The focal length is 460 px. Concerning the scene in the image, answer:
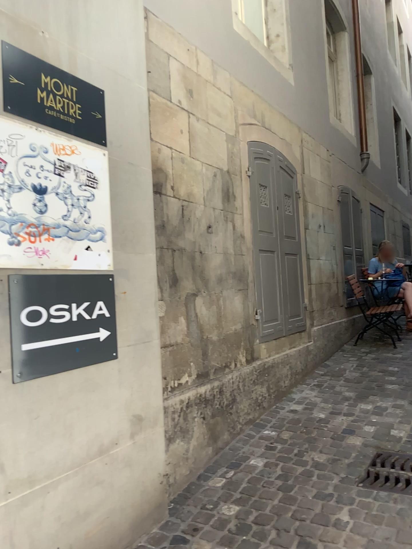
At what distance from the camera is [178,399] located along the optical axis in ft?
8.89

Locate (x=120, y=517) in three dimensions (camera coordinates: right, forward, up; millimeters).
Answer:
(-400, 2104, -1127)

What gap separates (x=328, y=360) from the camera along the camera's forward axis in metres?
4.97

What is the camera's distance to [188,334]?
9.48ft

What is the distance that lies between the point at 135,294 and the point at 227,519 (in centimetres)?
123

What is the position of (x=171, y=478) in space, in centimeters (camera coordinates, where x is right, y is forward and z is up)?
(-20, 256, -115)

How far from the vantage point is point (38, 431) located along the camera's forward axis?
1.76 m

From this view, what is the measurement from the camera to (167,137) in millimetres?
2818

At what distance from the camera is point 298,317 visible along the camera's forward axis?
448 cm

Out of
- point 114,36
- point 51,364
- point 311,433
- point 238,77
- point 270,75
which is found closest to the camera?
point 51,364

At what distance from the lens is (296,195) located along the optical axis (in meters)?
4.64

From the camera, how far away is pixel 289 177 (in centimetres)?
453

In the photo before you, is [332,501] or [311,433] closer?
[332,501]

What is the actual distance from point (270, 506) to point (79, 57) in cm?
240

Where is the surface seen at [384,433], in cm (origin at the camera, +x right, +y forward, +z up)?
(122, 314, -110)

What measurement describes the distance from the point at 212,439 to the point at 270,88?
3.23m

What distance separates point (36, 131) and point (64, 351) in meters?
0.90

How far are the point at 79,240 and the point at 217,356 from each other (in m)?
1.50

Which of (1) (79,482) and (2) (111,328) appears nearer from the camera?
(1) (79,482)

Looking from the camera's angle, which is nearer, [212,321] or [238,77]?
[212,321]

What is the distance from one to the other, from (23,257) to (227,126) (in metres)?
2.24

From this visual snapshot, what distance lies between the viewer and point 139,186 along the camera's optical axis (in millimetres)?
2406

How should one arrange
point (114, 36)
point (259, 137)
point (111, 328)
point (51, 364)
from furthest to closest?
1. point (259, 137)
2. point (114, 36)
3. point (111, 328)
4. point (51, 364)
